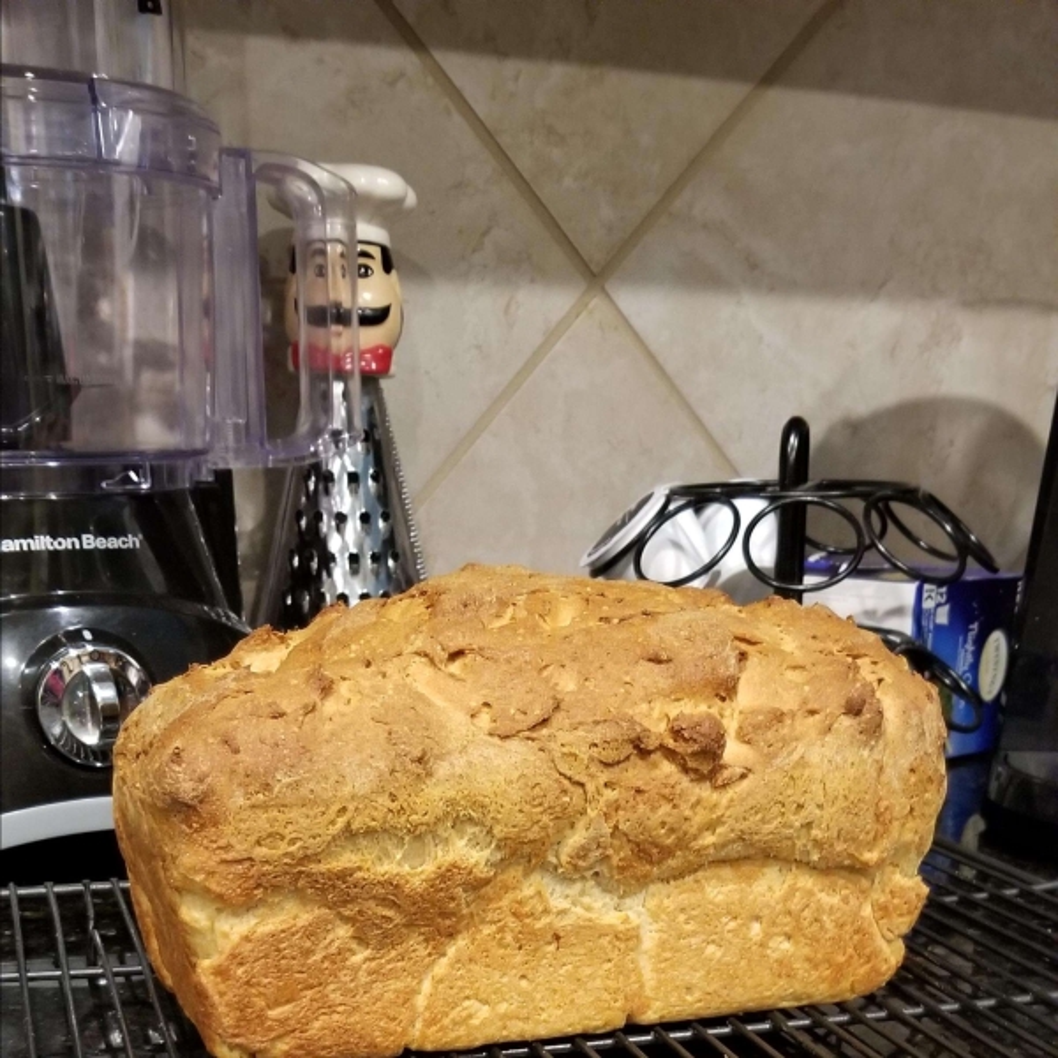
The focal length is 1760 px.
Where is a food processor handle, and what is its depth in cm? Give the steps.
Location: (244, 311)
Opposite edges: (279, 462), (283, 156)
Size in the image = sqrt((283 - 279)**2 + (462 - 156)**2) = 306 px
Actual size ~ 13.2 cm
Depth = focal length * actual size / size in the image = 1760 * 13.2 / 306 = 75.9 cm
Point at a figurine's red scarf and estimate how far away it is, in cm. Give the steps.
Location: (344, 358)
Opposite edges: (291, 357), (392, 362)
Size in the image = sqrt((392 - 291)**2 + (362 - 357)**2) = 101 px
Actual size ~ 4.5 cm
Depth = focal length * actual size / size in the image = 1760 * 4.5 / 101 = 78.4 cm
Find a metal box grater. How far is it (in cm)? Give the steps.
Location: (344, 526)
Opposite edges: (300, 626), (379, 381)
Size in the image = sqrt((379 - 300)**2 + (626 - 381)**2) = 257 px
Actual size ~ 11.5 cm
Depth = focal length * actual size / size in the image = 1760 * 11.5 / 257 = 78.8 cm
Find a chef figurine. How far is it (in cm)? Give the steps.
Location: (362, 468)
Opposite edges: (334, 602), (369, 168)
Size in the image = sqrt((369 - 334)**2 + (602 - 168)**2) = 435 px
Actual size ~ 19.4 cm
Depth = focal length * actual size / size in the image = 1760 * 19.4 / 435 = 78.5 cm
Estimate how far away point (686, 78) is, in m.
0.894
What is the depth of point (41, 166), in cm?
70.3
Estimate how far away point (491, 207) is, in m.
0.867
